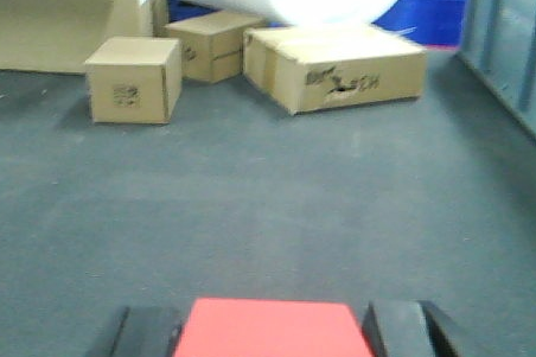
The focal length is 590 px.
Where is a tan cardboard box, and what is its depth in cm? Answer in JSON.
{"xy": [311, 69], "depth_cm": 90.4}
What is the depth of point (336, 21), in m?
1.19
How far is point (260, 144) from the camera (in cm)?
82.8
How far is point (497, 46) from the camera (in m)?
1.02
